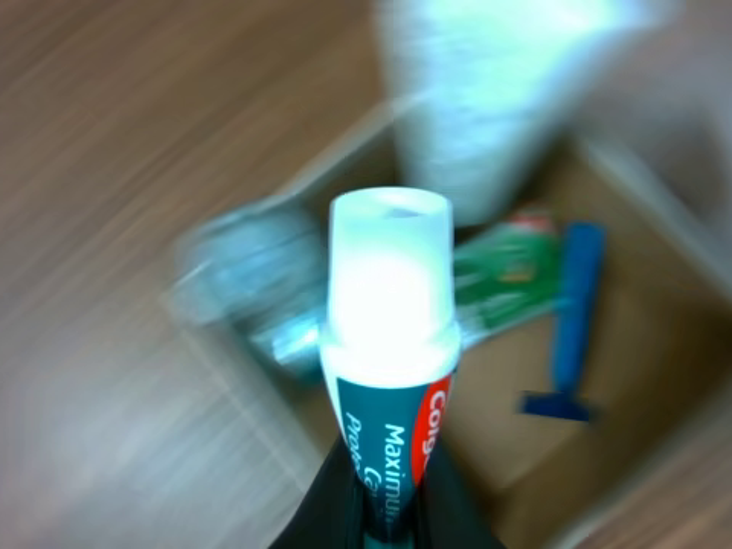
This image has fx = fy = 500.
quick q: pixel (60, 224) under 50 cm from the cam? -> Yes.
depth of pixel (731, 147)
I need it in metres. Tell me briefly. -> The distance from the camera to pixel (731, 147) is 0.298 m.
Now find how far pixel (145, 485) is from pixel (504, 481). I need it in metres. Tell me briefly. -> The actual distance between pixel (504, 481) and pixel (145, 485) is close to 0.218 m.
